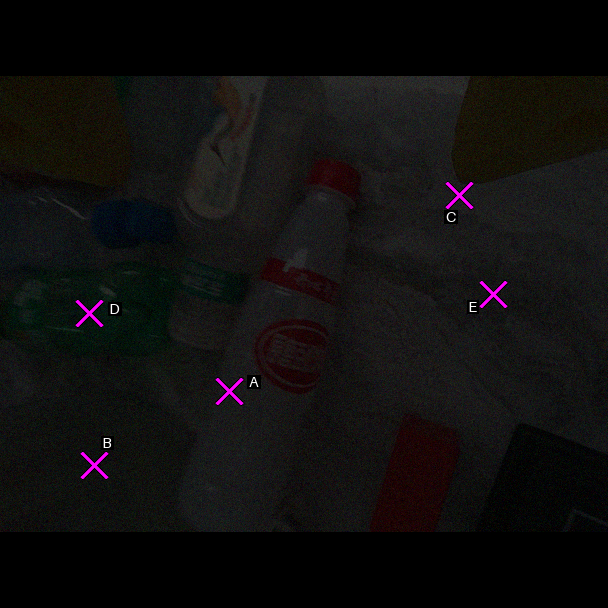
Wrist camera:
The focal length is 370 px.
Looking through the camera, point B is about 19.1 centimeters away.
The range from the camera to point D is 22.4 centimeters.
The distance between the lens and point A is 19.1 centimeters.
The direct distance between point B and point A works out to 8.0 centimeters.
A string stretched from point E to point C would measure 5.7 centimeters.
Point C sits 20.5 centimeters from the camera.
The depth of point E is 19.8 centimeters.
